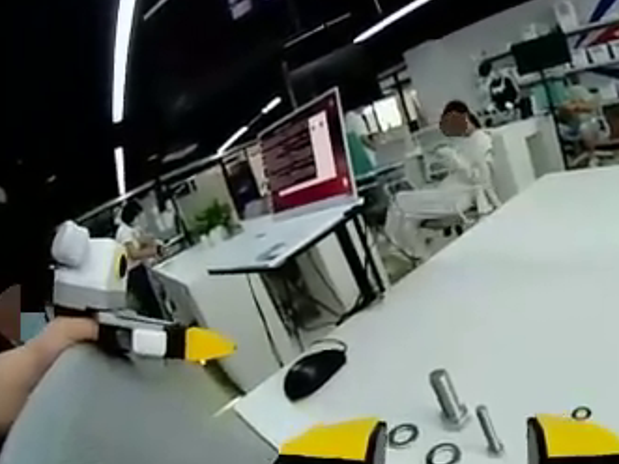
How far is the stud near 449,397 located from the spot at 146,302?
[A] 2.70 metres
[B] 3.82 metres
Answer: [B]
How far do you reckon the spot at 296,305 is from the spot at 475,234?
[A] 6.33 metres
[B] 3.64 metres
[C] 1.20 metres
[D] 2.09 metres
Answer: [D]
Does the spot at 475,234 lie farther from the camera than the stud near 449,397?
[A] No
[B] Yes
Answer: [B]
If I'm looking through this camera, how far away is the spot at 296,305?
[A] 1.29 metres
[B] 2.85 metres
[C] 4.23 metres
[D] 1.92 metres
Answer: [B]
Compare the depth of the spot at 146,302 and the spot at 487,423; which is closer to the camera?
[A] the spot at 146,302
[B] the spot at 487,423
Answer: [B]
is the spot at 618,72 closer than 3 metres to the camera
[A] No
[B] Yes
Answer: [A]
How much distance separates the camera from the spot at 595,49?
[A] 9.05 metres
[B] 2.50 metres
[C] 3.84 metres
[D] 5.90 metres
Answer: [C]
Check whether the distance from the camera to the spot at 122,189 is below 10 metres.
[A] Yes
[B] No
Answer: [A]
